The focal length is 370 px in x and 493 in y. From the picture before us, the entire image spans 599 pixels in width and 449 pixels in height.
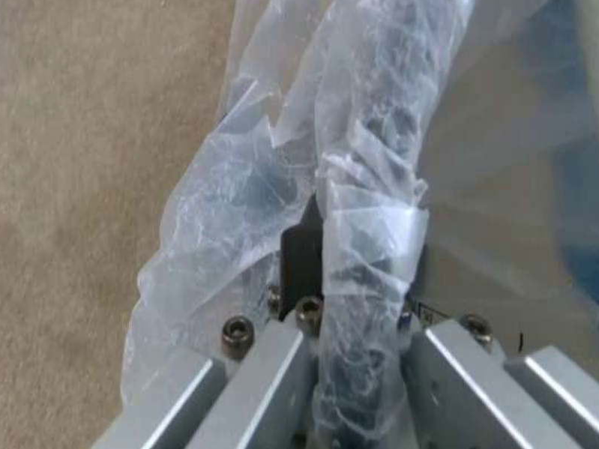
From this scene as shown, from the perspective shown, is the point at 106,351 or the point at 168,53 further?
the point at 168,53

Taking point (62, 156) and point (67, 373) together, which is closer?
point (67, 373)

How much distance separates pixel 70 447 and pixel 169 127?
0.890ft

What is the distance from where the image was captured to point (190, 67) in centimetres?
45.7

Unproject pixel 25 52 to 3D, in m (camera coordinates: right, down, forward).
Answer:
(-0.345, -0.163, 0.446)

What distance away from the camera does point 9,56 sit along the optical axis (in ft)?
1.455

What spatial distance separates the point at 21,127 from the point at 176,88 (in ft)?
0.602

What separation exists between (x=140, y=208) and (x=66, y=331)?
0.120 m

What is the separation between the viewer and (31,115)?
16.75 inches

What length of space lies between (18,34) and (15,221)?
193 millimetres

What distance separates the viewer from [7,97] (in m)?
0.429

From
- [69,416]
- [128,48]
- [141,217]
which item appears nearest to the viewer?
[69,416]

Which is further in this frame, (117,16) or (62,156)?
(117,16)

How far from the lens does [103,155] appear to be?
418 millimetres

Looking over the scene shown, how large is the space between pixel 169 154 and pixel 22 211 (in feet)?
0.543

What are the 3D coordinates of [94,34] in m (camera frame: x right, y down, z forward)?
(-0.264, -0.184, 0.459)

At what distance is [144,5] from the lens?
47.6cm

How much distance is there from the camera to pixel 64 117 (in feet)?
1.402

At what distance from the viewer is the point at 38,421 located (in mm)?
346

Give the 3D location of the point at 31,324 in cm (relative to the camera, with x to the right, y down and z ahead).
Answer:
(-27.7, 7.8, 36.7)

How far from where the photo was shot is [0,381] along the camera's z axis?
353 mm

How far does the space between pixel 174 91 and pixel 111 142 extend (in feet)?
0.284

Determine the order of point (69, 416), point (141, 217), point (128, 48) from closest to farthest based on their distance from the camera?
point (69, 416), point (141, 217), point (128, 48)
